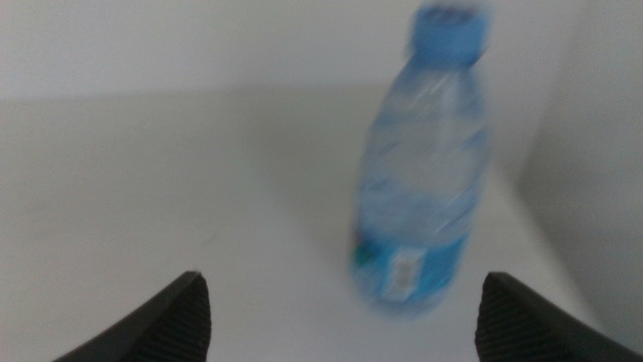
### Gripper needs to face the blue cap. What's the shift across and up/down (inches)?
Right by 1.8 inches, then up by 2.5 inches.

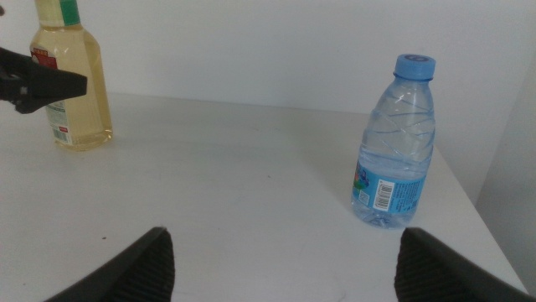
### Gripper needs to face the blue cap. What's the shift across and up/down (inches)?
Right by 4.5 inches, then up by 1.1 inches.

